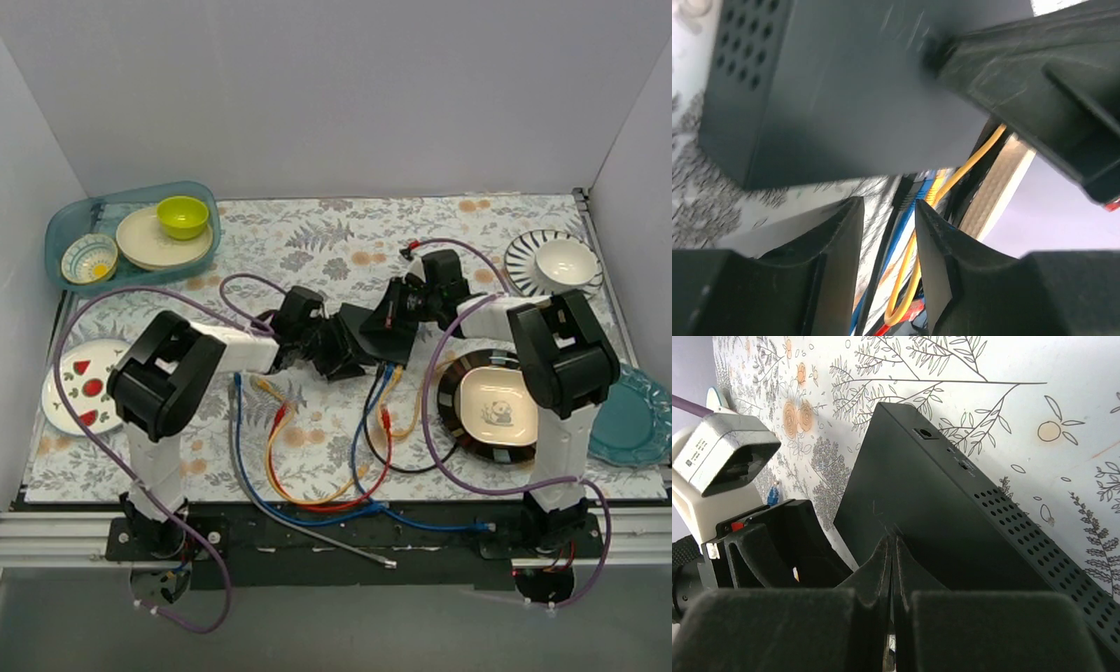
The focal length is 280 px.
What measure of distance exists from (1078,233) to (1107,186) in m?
0.613

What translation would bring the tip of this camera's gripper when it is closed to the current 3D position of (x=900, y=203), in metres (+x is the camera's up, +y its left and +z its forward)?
(-0.002, -0.007, 0.012)

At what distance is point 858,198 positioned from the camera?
5.49 inches

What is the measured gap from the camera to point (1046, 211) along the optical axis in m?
0.641

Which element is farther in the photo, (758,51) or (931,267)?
(931,267)

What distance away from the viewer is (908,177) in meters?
0.158

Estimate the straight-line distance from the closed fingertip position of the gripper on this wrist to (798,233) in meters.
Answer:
0.049

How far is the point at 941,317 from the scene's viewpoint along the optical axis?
69mm

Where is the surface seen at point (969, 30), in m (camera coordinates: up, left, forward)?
(0.053, -0.030, 0.103)

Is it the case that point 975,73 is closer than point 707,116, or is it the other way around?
point 707,116

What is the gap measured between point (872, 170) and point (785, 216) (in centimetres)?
4.3

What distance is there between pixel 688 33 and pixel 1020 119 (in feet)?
0.344

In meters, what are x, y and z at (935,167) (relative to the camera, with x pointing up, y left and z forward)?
(0.002, -0.024, 0.147)

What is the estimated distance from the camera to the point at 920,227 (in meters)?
0.110

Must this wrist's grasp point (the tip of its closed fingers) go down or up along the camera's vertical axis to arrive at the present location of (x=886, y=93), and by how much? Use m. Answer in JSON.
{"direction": "up", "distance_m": 0.042}

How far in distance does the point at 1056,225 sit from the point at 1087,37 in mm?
661

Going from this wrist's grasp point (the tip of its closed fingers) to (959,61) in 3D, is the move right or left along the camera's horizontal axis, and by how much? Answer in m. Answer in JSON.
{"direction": "right", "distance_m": 0.023}

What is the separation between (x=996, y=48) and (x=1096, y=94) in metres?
0.047

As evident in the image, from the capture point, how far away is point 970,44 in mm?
87

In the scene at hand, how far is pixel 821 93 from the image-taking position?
64mm

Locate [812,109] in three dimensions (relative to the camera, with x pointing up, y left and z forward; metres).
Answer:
(0.014, 0.018, 0.064)

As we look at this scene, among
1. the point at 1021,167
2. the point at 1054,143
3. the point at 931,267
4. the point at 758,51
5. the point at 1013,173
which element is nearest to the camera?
the point at 758,51

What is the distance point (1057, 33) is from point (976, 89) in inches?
1.12

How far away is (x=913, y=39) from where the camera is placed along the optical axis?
81 mm

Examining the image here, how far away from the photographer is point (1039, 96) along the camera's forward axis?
9.9cm

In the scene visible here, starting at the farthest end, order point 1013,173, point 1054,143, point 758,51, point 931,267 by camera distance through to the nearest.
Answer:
point 1013,173, point 1054,143, point 931,267, point 758,51

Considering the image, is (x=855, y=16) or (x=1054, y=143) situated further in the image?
(x=1054, y=143)
